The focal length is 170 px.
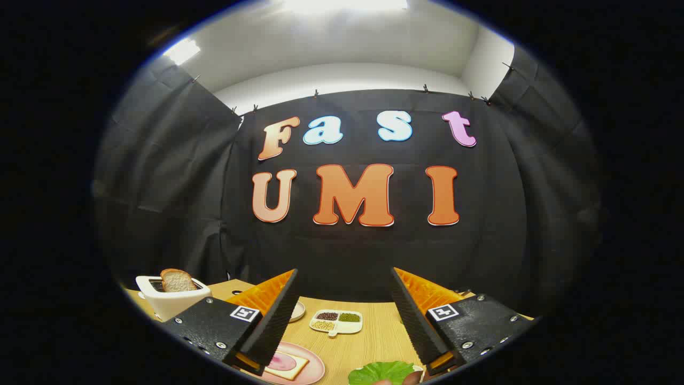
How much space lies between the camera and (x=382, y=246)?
732 mm

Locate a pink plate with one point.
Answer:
(315,366)

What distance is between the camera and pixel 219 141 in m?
1.095

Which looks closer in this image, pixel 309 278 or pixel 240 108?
pixel 309 278

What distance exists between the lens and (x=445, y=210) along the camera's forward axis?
0.697 m

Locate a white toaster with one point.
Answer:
[171,299]

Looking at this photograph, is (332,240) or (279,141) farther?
(279,141)

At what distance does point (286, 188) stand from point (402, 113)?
0.836m

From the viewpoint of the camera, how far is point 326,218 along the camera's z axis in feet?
2.696

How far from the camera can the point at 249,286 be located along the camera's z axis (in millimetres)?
654

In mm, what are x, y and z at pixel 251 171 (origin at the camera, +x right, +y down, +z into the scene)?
(-650, -220, 1057)

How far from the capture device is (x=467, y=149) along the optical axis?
2.382 ft

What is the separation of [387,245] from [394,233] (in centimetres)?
7.0

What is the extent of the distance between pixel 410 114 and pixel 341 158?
0.511m

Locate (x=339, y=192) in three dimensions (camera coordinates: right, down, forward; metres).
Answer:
(-0.035, -0.037, 0.833)

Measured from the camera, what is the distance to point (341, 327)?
15.03 inches

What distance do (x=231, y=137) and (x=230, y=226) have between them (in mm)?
893

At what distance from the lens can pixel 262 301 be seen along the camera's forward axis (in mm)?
82

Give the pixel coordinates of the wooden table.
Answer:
[368,341]

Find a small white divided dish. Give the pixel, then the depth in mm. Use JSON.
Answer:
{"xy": [336, 322], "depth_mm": 414}

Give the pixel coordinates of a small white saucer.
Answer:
[297,311]

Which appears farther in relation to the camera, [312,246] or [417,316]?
[312,246]
